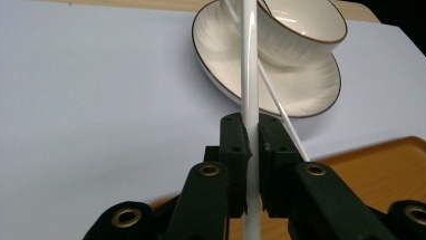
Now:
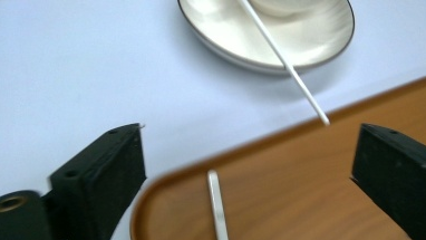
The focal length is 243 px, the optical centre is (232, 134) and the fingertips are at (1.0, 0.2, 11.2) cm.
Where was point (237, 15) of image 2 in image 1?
[240, 58]
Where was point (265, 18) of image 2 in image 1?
[265, 64]
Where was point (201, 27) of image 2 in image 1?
[207, 61]
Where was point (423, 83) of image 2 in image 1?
[391, 146]
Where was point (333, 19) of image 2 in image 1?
[323, 77]
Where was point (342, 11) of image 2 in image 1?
[331, 72]
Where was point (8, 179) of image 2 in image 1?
out of view
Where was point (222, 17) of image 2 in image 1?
[227, 57]
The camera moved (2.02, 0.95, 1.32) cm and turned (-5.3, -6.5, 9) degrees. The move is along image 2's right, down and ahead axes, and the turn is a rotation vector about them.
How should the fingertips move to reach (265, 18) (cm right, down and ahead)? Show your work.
Match in image 1: (265, 64)
Lens distortion: small
Corrected for the turn = (265, 64) rotated by (5.3, 6.5, -9) degrees = (281, 30)
Disparity in x = 281 - 265 = 16 px
Pixels from centre = 281 - 232 = 49 px
Depth = (focal length * move right - pixels from centre * move ahead) / disparity = (243 * 2.02 - 49 * 1.32) / 16 = (490.86 - 64.68) / 16 = 426.18 / 16 = 26.6 cm
Right of the camera = (x - centre x) * depth / focal length = (265 - 232) * 26.6 / 243 = 3.6 cm
Down from the camera = (y - centre y) * depth / focal length = (18 - 134) * 26.6 / 243 = -12.7 cm
From the fingertips = (right, down, depth) - fingertips = (3.6, -12.7, 26.6) - (1.0, 0.2, 11.2) = (2.6, -12.9, 15.4) cm
Between the fingers? no
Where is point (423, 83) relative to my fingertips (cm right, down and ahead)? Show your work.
Match in image 1: (391, 146)
Lens distortion: small, but the point shifts too little to triangulate reliably
Depth by eye: about 25.2 cm
Right of the camera: about 20.1 cm
Down from the camera: about -5.4 cm
From the fingertips = (right, down, depth) - fingertips = (20.1, -5.4, 25.2) - (1.0, 0.2, 11.2) = (19.1, -5.6, 14.0) cm
Between the fingers? no
